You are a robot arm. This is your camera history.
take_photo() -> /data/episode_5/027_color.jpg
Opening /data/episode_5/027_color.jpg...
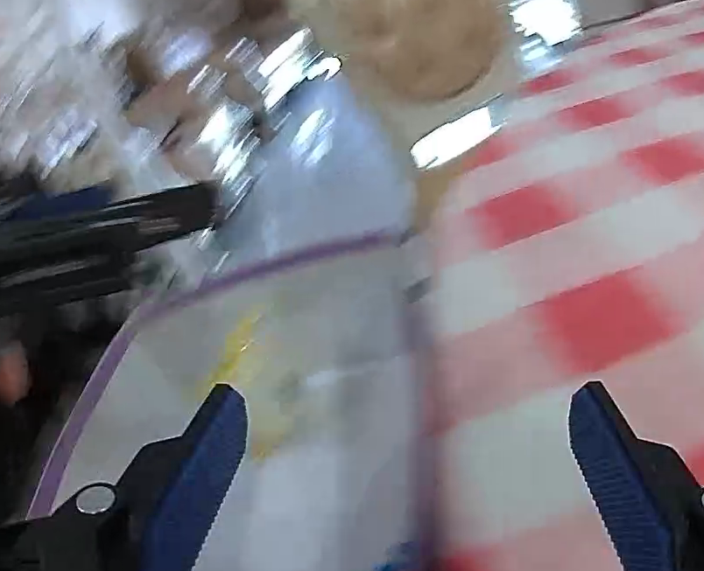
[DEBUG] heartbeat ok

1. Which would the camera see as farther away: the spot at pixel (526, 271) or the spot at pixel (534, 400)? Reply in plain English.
The spot at pixel (526, 271) is more distant.
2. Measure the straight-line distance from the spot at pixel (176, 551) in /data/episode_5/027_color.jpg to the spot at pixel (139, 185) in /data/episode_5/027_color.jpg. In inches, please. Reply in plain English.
My estimate is 75.0 in.
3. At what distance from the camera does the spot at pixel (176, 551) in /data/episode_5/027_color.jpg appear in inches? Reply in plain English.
The camera is 3.0 in from the spot at pixel (176, 551) in /data/episode_5/027_color.jpg.
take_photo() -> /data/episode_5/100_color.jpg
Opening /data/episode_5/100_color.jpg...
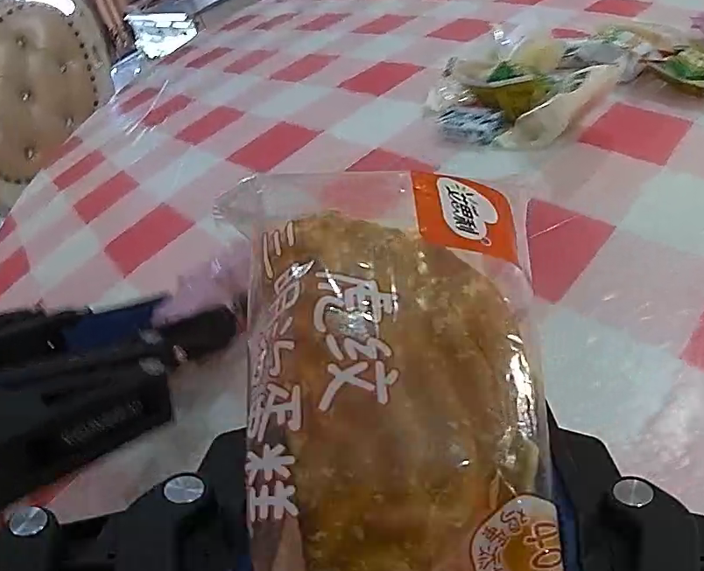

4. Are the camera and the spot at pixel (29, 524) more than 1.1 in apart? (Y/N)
Y
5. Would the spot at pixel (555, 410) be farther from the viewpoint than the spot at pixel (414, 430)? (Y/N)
Y
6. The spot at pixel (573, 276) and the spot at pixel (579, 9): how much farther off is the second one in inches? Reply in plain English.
Estimated 9.0 in.
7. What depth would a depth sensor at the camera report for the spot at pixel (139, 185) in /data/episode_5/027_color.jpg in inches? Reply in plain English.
It's roughly 70.5 in from the lens.
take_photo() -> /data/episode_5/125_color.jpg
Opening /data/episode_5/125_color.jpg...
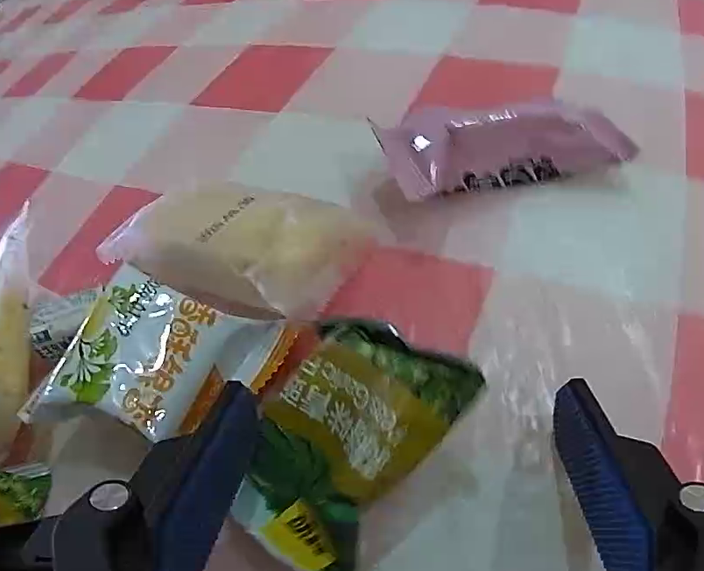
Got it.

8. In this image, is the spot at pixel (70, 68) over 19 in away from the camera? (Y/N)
N
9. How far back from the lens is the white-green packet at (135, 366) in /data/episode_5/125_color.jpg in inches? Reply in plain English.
It's roughly 4.9 in from the lens.
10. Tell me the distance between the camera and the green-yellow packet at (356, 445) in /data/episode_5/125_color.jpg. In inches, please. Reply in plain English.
About 4.4 in from the camera.
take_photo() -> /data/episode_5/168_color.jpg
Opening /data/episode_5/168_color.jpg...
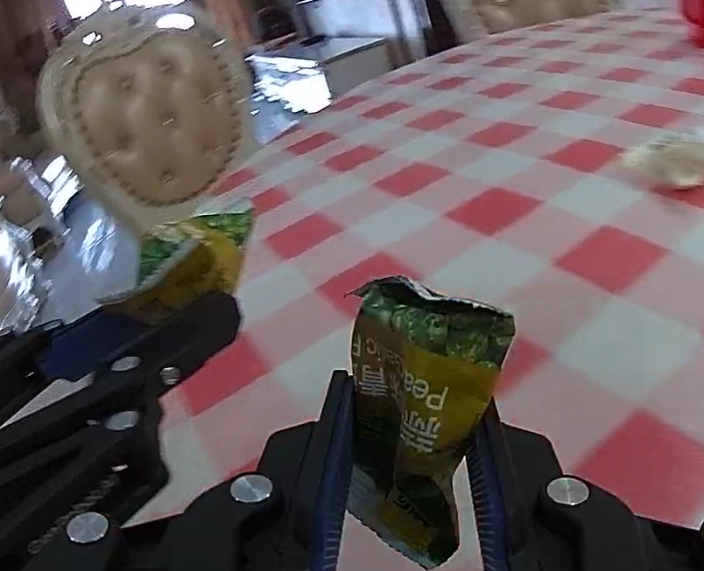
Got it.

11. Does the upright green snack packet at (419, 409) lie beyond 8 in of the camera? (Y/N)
N
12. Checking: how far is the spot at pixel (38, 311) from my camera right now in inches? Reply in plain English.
Approximately 95.1 in.
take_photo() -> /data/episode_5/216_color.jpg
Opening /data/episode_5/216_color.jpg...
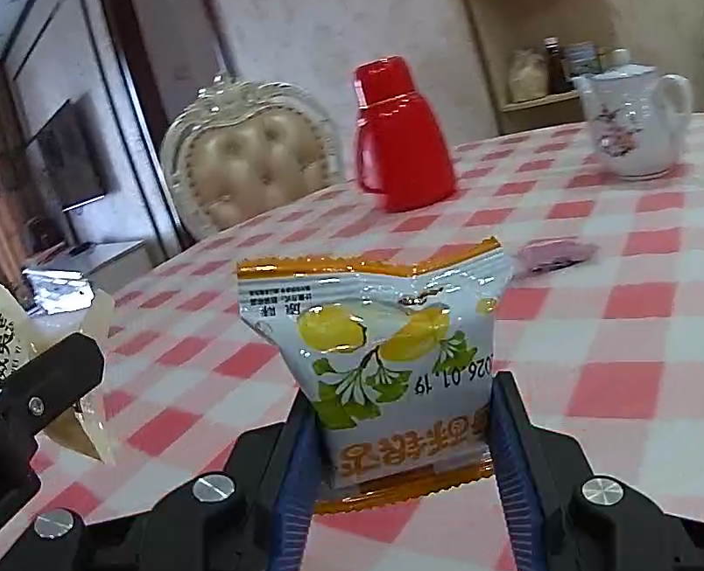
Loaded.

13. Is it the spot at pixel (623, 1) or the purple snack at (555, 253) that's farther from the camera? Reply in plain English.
That's the spot at pixel (623, 1).
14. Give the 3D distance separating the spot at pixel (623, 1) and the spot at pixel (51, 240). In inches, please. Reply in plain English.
Straight line: 203.3 in.
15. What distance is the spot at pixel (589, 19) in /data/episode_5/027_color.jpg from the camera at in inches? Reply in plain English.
Close to 104.1 in.
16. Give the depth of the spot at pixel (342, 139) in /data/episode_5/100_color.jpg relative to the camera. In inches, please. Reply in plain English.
About 14.3 in from the camera.
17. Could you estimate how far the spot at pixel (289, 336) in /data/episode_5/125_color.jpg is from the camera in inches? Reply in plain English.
5.6 in.
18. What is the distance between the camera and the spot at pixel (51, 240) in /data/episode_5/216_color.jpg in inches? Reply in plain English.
It's roughly 187.4 in from the lens.
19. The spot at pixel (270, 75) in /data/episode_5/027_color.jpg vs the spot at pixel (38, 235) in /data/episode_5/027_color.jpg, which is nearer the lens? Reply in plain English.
The nearer one is the spot at pixel (38, 235) in /data/episode_5/027_color.jpg.
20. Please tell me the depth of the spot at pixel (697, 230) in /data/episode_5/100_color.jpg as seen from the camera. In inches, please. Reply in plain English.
It's 8.3 in away.
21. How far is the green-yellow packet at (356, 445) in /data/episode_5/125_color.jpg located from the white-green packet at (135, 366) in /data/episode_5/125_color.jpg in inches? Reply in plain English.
Somewhere around 2.2 in.
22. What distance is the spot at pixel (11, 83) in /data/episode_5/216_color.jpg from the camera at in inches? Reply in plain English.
About 171.1 in from the camera.
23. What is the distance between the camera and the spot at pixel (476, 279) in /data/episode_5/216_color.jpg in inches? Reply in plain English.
I'd estimate 4.4 in.
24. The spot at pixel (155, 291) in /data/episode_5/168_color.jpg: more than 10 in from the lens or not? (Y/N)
N
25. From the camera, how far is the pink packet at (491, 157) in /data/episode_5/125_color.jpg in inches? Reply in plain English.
Roughly 6.5 in from the viewpoint.
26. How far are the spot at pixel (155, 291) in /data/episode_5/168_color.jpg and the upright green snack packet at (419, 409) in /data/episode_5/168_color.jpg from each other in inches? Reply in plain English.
Looks like 4.3 in.
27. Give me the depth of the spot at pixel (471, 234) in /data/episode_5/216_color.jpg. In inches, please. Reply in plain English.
Approximately 25.3 in.
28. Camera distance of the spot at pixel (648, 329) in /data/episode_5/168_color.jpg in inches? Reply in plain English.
Approximately 9.8 in.
